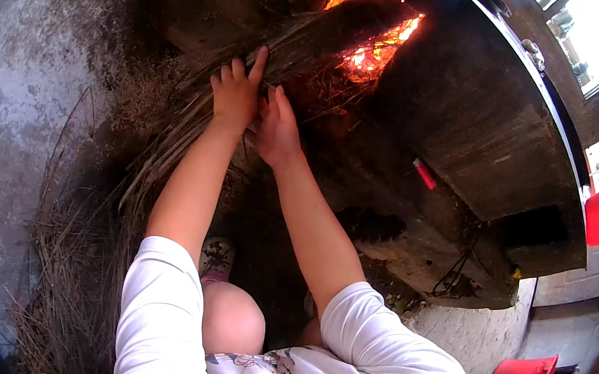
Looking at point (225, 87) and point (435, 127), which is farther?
point (435, 127)

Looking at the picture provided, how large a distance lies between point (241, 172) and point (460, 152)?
0.66m

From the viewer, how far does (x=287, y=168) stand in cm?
34.3

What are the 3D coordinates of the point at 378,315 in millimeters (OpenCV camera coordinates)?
(96, 161, 243)

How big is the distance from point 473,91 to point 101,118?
822 millimetres

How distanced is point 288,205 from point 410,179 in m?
0.28

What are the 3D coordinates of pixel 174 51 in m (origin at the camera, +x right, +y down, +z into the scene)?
(-0.359, -0.379, 0.503)

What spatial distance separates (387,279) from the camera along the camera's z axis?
33.84 inches

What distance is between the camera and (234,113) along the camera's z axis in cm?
33.1

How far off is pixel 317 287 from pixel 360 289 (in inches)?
2.48

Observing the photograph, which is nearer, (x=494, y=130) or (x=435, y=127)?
(x=494, y=130)

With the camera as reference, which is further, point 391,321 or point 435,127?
point 435,127

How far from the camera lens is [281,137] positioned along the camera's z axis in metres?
0.34

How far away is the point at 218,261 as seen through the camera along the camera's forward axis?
65.0cm

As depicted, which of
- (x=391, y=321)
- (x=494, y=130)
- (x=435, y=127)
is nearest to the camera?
(x=391, y=321)

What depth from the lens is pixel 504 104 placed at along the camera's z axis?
247mm

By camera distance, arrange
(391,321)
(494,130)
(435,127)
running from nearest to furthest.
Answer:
1. (391,321)
2. (494,130)
3. (435,127)

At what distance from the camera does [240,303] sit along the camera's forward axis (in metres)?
0.28

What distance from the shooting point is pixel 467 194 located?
470 mm

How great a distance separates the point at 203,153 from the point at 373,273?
80.6 cm

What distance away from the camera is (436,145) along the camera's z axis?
421 millimetres

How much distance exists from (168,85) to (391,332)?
2.603ft

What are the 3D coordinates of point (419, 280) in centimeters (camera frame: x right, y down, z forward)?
(46.2, 36.9, 76.0)
